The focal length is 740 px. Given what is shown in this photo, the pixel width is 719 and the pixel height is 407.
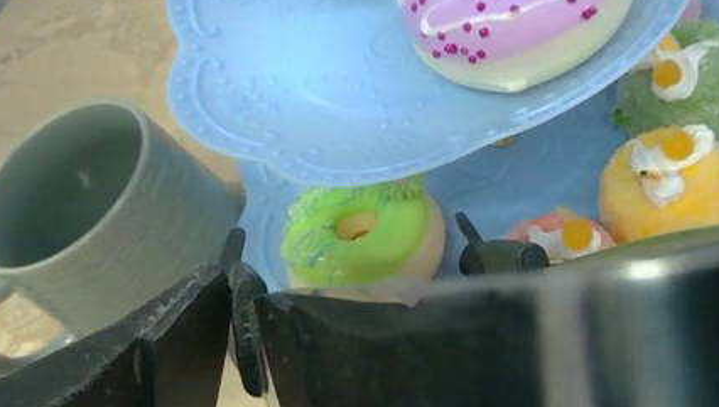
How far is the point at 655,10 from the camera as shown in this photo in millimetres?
197

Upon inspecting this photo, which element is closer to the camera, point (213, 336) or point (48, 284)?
point (213, 336)

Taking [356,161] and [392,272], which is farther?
[392,272]

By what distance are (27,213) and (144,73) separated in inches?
6.71

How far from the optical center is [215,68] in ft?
0.875

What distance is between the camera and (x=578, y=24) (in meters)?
0.189

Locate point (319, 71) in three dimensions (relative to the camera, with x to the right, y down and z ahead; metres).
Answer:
(-0.014, -0.045, 0.255)

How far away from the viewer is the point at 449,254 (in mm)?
308

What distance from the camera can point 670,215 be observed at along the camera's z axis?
245mm

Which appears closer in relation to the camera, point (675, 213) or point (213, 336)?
point (213, 336)

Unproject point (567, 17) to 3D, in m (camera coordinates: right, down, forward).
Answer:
(0.054, -0.048, 0.188)

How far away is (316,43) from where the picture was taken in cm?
26.3

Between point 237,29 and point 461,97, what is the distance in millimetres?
105

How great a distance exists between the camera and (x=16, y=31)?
0.598 meters

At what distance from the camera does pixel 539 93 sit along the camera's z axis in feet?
0.663

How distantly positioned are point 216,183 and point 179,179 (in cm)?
3.1

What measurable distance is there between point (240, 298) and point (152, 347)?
1.48 inches
